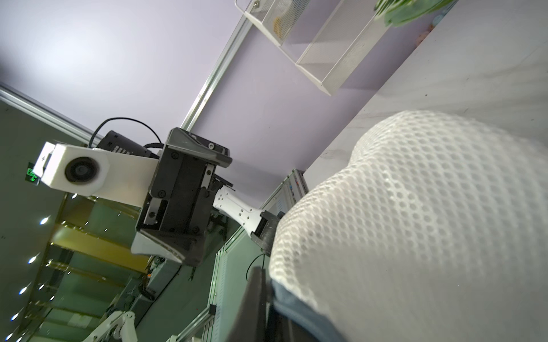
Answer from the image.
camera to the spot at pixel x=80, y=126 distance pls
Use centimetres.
59.2 cm

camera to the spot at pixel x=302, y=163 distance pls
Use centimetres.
72.5 cm

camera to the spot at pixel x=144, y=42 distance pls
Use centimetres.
50.2 cm

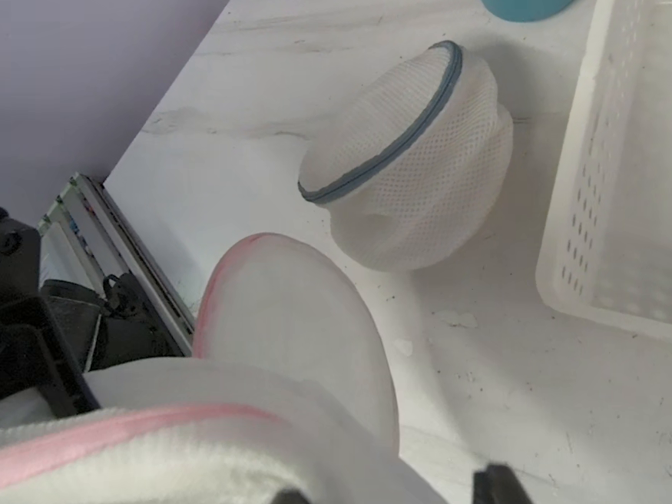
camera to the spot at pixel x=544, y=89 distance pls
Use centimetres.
39.2 cm

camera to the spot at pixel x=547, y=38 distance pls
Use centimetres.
40.2 cm

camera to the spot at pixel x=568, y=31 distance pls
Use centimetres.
39.2 cm

